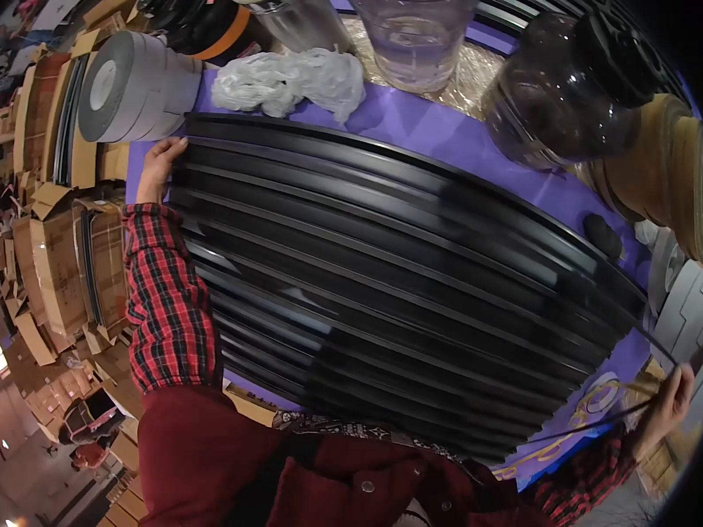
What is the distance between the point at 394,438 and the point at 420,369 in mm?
144

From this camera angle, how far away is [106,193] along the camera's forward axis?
1125 millimetres

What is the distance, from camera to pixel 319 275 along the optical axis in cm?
36.0

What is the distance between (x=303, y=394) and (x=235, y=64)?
0.523 meters

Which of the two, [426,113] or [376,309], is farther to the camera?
[376,309]

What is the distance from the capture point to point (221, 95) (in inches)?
9.41

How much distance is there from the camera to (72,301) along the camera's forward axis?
1.016m

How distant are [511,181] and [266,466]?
374mm

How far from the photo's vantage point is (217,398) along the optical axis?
8.21 inches

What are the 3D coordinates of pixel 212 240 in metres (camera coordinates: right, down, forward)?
(-0.215, -0.038, 0.383)

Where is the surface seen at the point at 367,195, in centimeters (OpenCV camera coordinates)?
(2.0, -8.0, 31.2)

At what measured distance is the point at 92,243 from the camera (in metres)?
0.914

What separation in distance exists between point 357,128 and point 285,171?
0.107 meters

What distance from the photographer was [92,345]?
4.599 feet

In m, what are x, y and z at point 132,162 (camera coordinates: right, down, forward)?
(-0.434, -0.218, 0.386)

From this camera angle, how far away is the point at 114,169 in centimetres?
103.4

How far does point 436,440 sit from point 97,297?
6.068 feet

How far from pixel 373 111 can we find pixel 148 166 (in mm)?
323

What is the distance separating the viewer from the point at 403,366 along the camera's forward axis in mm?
368
